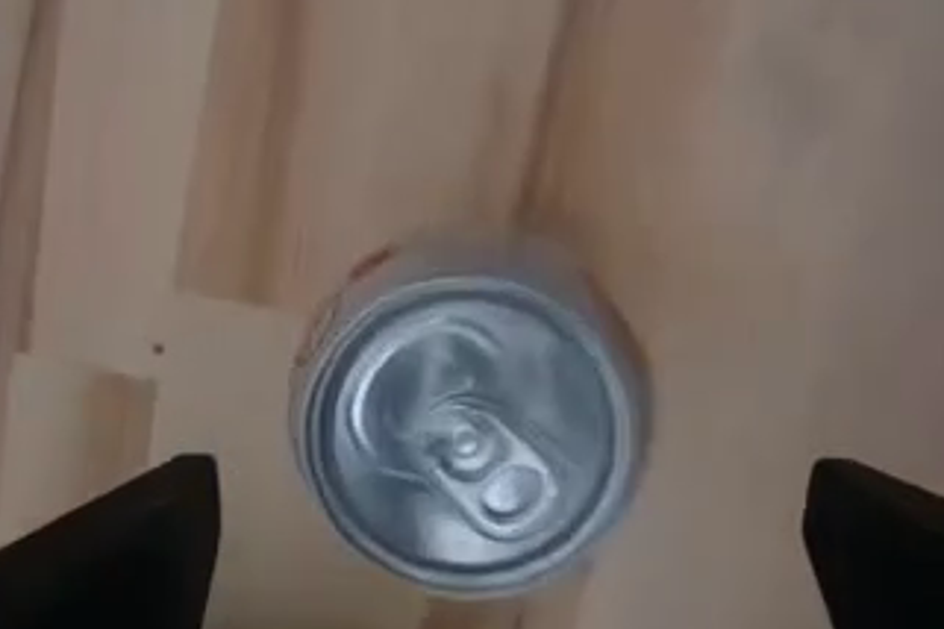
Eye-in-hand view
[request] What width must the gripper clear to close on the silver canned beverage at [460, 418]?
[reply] It measures about 59 millimetres.
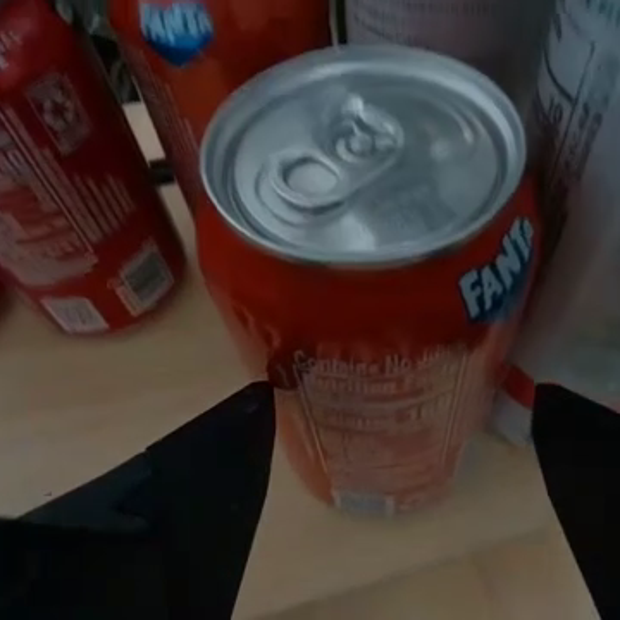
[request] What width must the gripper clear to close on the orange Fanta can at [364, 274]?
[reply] It measures about 53 millimetres.
